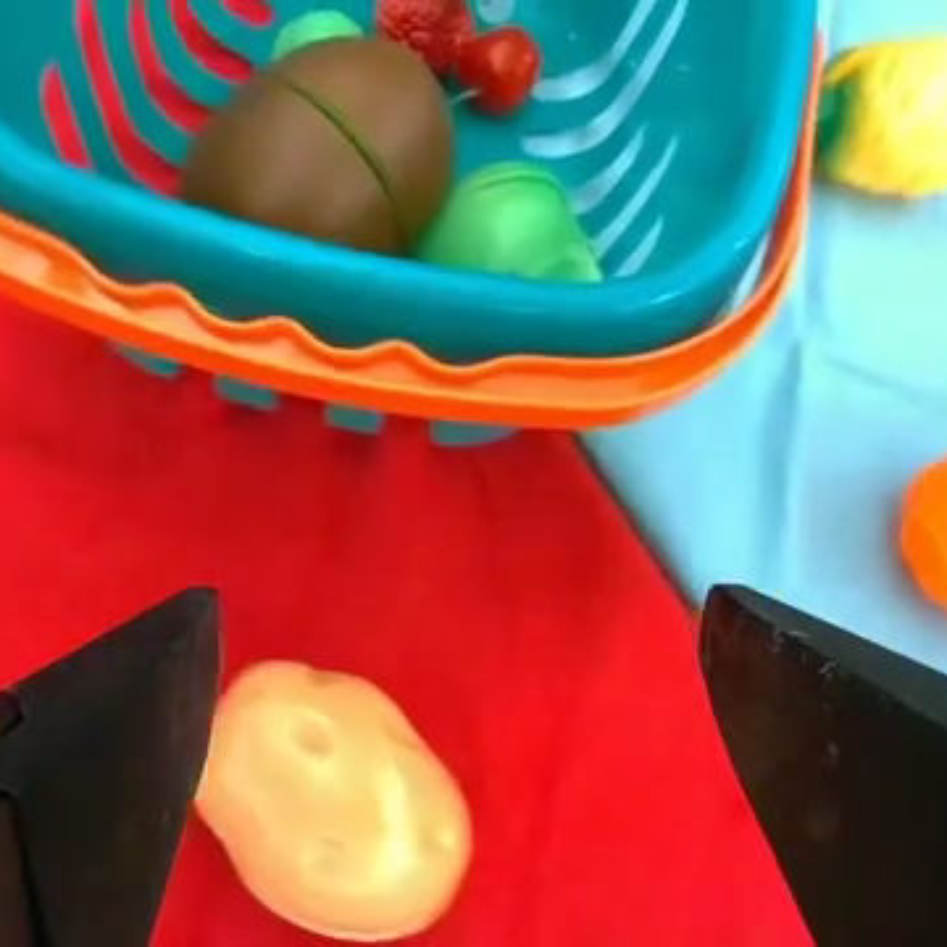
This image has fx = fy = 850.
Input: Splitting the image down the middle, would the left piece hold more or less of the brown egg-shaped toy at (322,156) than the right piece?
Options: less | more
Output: more
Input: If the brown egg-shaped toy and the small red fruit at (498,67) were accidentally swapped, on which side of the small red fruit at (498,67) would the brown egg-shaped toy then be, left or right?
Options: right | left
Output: right
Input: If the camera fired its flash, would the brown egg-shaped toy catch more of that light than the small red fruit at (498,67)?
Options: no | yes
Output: yes
